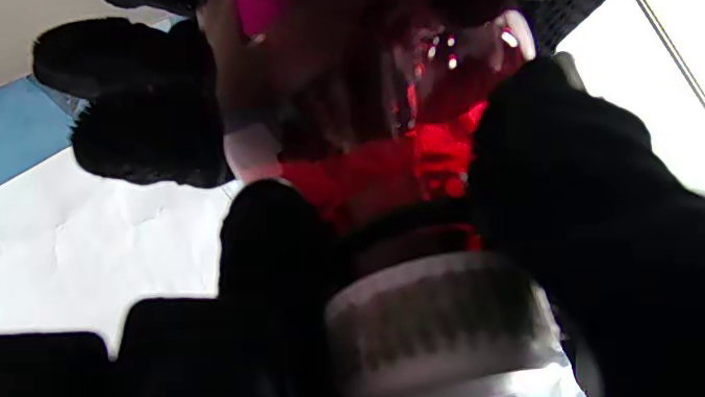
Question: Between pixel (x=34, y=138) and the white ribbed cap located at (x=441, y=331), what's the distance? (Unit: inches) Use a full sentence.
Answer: The straight-line distance between pixel (x=34, y=138) and the white ribbed cap located at (x=441, y=331) is 26 inches.

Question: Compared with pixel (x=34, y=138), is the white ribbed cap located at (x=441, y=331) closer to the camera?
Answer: yes

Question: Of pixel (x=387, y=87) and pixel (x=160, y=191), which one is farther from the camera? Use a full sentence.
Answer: Given pixel (x=160, y=191) and pixel (x=387, y=87), the farther one from the lens is pixel (x=160, y=191).

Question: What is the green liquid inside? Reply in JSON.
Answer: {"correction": "The see-through container looks red inside, not green."}

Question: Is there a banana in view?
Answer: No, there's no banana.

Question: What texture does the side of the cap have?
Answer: The side of the cap has ridges running around it.

